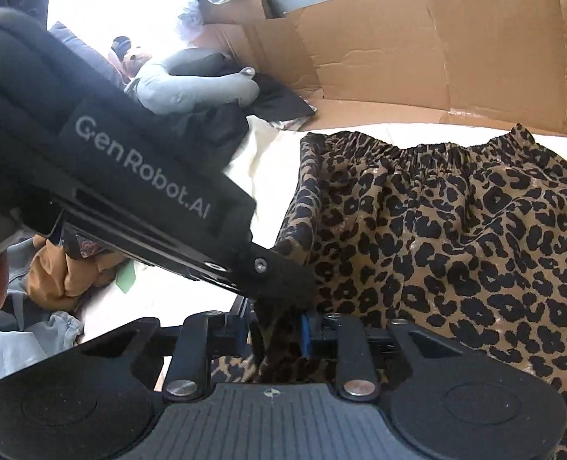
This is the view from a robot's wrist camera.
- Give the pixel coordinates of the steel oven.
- The camera can't see the steel oven from here.
- Is the spot at column 399, row 91 in excess of 100 centimetres from the lens?
- No
- Estimate depth: the skirt @ column 459, row 230. No need to be exact.
- Relative to the camera, the skirt @ column 459, row 230 sits at a depth of 24 centimetres.
- Is the grey neck pillow at less than 34 centimetres from the camera?
- No
